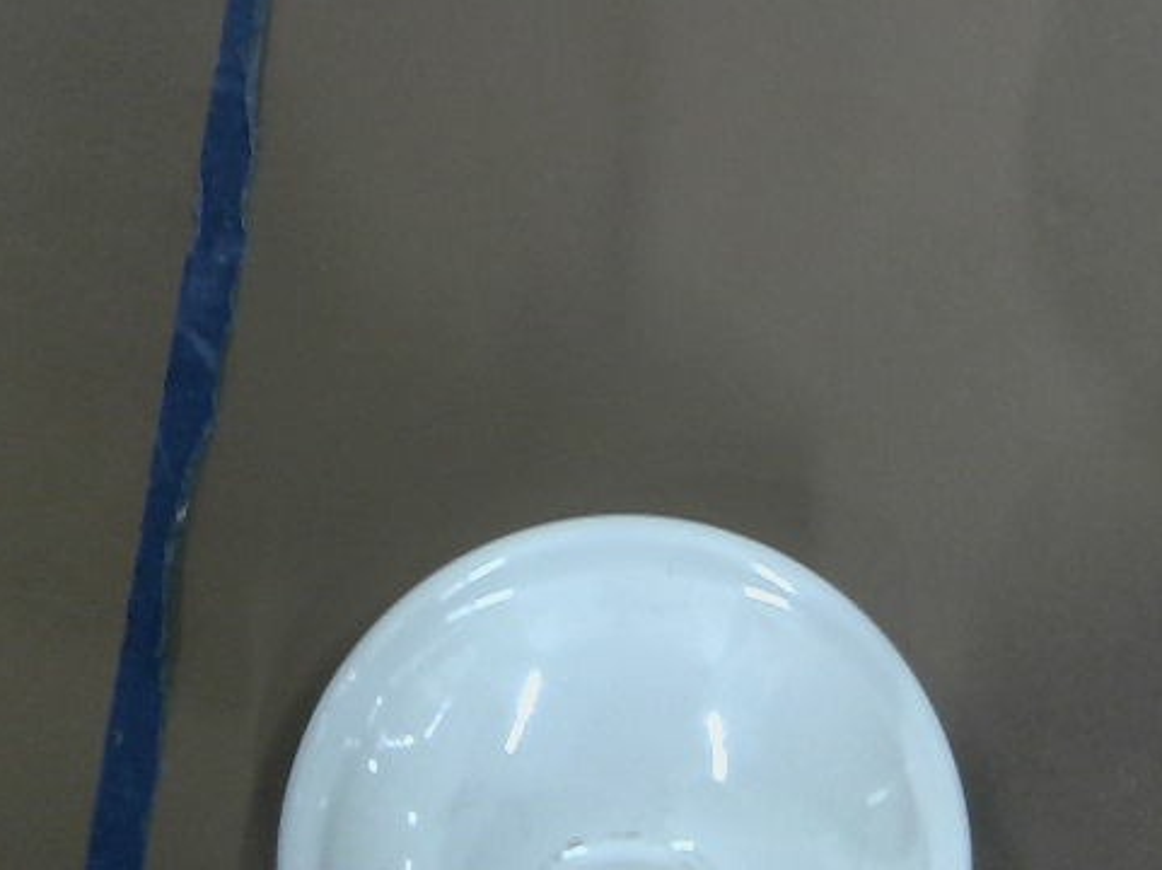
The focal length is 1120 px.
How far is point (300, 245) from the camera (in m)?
0.190
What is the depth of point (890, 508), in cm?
19.0
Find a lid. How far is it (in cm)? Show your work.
Location: (619, 702)
Edge pixels: (324, 692), (924, 692)
Apparent size = 924 - 324 = 600 px
Physical size ~ 9.6 cm
Depth = focal length * physical size / apparent size = 1120 * 9.6 / 600 = 17.9 cm
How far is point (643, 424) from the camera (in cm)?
19.0
